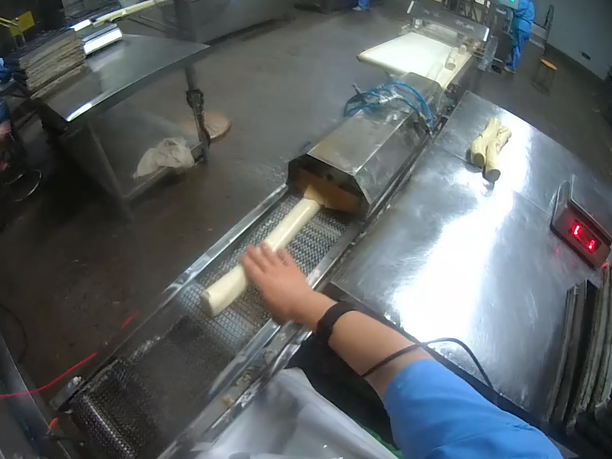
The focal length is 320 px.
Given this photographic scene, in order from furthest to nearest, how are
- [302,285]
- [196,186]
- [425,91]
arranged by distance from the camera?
[196,186], [425,91], [302,285]

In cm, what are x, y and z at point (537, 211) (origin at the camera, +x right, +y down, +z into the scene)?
(72.7, -5.6, 80.0)

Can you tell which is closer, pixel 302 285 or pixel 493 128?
pixel 302 285

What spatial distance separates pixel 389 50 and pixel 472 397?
60.36 inches

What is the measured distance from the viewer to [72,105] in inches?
41.17

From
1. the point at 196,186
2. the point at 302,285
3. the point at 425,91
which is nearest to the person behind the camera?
the point at 302,285

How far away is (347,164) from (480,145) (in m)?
0.570

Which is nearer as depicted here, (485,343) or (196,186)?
(485,343)

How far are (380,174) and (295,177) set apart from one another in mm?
198

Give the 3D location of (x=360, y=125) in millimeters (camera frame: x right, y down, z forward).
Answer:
(141, -260, 769)

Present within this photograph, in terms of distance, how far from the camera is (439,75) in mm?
1241

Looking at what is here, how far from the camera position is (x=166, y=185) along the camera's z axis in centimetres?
167.3

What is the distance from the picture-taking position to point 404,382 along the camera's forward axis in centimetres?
29.7

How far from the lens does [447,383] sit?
26.8 centimetres

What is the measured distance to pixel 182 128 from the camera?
191.3 centimetres

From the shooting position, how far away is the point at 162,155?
1674 millimetres

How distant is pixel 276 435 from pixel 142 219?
146.3cm

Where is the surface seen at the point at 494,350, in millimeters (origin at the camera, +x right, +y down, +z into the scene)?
(396, 241, 540)

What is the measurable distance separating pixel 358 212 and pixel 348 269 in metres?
0.131

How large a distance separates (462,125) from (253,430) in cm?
115.2

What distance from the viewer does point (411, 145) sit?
2.623 feet

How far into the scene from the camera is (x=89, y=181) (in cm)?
160.7
